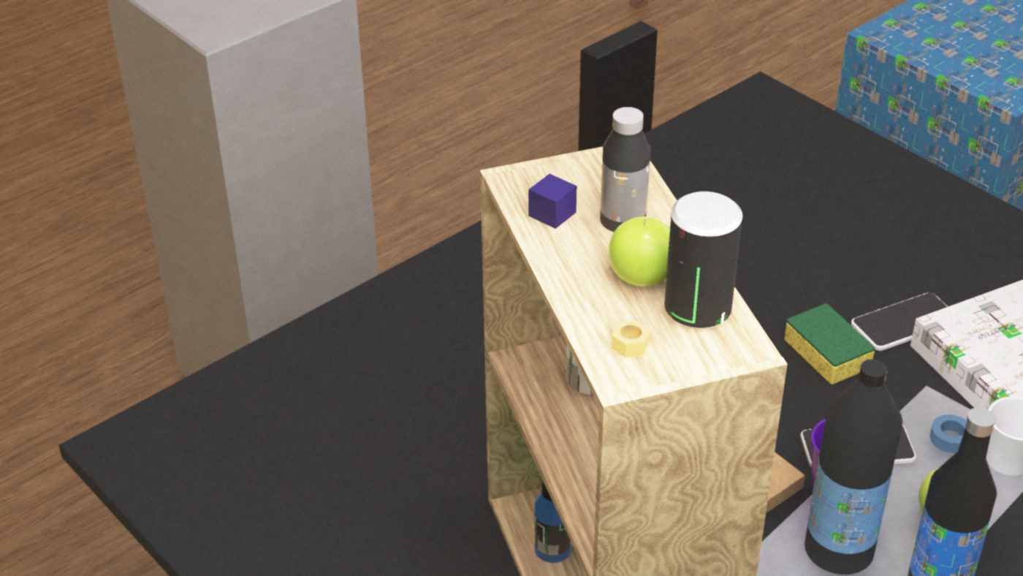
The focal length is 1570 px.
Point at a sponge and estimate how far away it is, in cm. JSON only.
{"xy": [828, 343], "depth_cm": 222.7}
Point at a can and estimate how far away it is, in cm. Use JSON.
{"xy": [702, 259], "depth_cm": 145.2}
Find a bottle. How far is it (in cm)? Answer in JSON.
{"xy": [625, 170], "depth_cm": 157.6}
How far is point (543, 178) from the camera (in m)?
1.642
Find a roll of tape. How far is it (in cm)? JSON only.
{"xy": [942, 438], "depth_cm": 210.9}
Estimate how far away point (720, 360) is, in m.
1.479
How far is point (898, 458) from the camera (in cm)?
209.5
